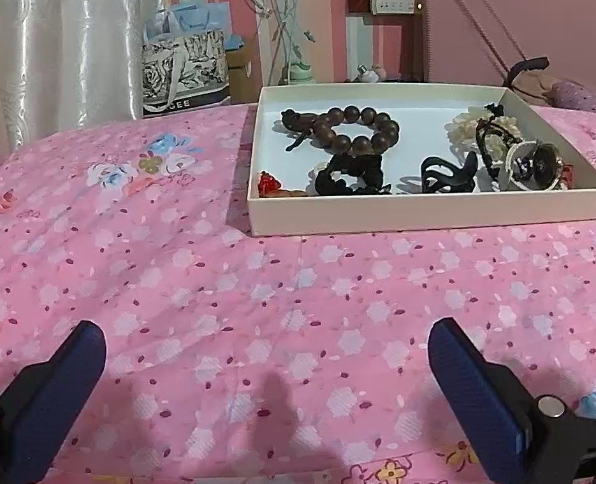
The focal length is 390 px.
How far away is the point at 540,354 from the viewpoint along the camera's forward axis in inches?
7.96

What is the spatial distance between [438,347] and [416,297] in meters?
0.143

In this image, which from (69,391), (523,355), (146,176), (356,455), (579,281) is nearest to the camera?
(69,391)

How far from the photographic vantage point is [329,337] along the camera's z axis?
0.225 meters

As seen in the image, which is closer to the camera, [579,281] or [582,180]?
[579,281]

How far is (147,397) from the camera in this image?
0.194 meters

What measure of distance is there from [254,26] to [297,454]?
4.116 ft

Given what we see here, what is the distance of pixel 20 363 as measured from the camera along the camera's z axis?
0.654 ft

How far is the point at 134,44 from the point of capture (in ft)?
2.056

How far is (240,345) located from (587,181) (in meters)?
0.353

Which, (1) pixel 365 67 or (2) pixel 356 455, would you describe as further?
(1) pixel 365 67

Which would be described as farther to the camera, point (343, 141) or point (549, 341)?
point (343, 141)

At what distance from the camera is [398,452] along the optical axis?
169 millimetres

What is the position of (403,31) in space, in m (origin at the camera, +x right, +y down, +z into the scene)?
(0.373, -0.702, 1.164)

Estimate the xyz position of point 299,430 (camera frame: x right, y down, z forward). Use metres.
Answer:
(0.002, 0.095, 0.181)

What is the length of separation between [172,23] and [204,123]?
32.85 inches

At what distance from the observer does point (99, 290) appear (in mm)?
252

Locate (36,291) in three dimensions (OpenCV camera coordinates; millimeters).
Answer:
(-185, 39, 235)

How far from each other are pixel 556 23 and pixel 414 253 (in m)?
1.369

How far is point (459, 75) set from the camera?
111.1 cm

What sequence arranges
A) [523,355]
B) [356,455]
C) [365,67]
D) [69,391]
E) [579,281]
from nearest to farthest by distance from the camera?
[69,391]
[356,455]
[523,355]
[579,281]
[365,67]

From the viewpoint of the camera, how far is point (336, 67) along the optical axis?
1.235m

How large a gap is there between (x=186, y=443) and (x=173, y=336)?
0.232 ft
